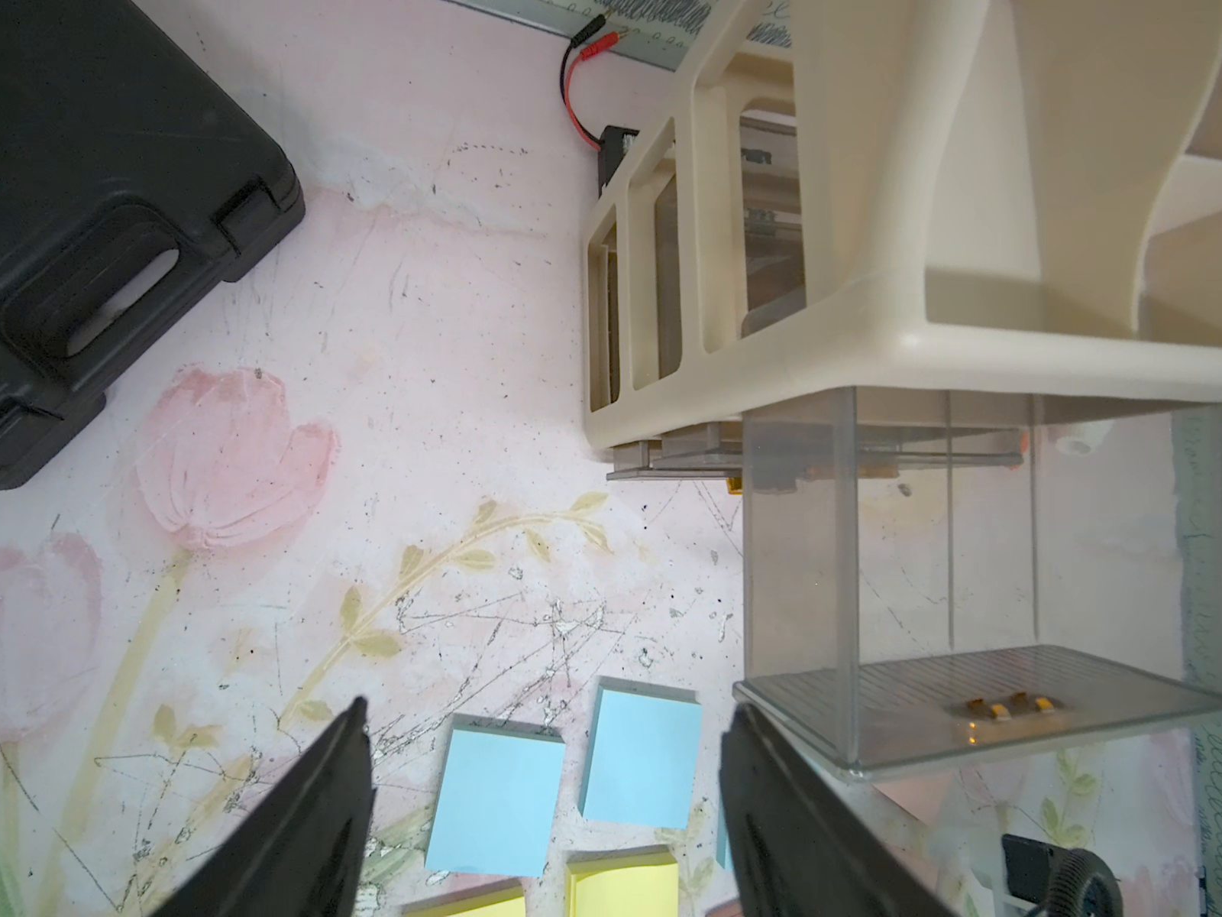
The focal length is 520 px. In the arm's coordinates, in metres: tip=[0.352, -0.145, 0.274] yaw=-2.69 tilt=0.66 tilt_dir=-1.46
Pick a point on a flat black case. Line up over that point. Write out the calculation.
Flat black case: at (24, 238)
Going straight down, the gripper lands at: (451, 588)
Error right in the image ≈ -0.212 m
Error up in the image ≈ 0.167 m
Image right, in the arm's axes = (cos(yaw), sin(yaw)) = (cos(-2.69), sin(-2.69)) = (-0.900, -0.436)
Image up, in the arm's axes = (-sin(yaw), cos(yaw)) = (0.436, -0.900)
Move = error right · image right + error up · image up = -0.212 · (-0.900, -0.436) + 0.167 · (0.436, -0.900) = (0.264, -0.058) m
New position = tip + move = (0.352, -0.145) + (0.264, -0.058) = (0.616, -0.203) m
Distance to move = √(0.264² + (-0.058)²) = 0.270 m
Lined up before moving (within 0.02 m)? 0.270 ≥ 0.02, so no
